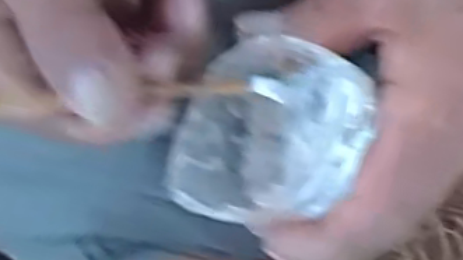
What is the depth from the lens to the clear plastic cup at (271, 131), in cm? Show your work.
Edge pixels: (173, 134), (375, 132)
Real span across the view ≈ 6.5 cm
Apparent span = √((375 − 173)² + (134 − 132)²) = 202 px
Focal length ≈ 800 px
Depth = focal length × real span / apparent span = 800 × 6.5 / 202 = 25.7 cm
